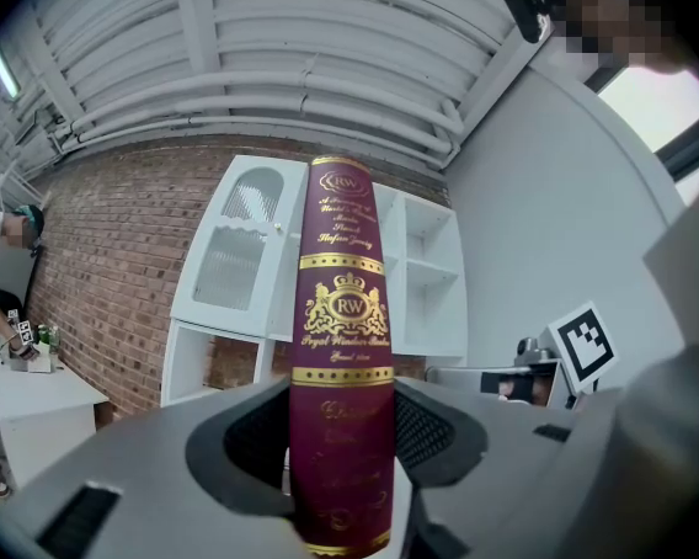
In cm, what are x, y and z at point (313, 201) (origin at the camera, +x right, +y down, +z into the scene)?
(-2.2, -4.9, 11.1)

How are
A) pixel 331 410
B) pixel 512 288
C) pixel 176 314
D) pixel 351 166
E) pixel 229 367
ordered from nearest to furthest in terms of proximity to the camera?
pixel 331 410 → pixel 351 166 → pixel 176 314 → pixel 229 367 → pixel 512 288

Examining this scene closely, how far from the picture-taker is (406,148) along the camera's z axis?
1.12 m

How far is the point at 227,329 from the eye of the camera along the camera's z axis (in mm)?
427

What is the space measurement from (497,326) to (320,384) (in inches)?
41.84

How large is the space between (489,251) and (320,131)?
1.33m

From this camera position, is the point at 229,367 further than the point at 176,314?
Yes

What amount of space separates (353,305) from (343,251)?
3.0cm

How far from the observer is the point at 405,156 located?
1.34m

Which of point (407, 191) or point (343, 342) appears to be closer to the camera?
point (343, 342)

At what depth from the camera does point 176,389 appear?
0.36 m

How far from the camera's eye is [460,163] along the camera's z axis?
3.894 ft

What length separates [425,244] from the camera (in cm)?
97.4

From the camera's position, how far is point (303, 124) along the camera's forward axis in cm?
100.2

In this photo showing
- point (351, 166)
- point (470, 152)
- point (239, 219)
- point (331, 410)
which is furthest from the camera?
point (470, 152)

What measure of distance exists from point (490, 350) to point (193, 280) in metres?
1.28

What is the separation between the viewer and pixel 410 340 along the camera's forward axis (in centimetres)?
82.6

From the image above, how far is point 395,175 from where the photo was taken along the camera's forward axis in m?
1.24

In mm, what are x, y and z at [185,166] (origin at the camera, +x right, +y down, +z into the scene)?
(-1067, -765, 868)

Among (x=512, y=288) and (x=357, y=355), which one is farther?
(x=512, y=288)

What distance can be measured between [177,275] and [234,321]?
0.59 metres

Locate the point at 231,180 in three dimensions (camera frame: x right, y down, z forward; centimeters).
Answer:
(-41.8, -36.4, 55.8)

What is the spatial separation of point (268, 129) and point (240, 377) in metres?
1.58
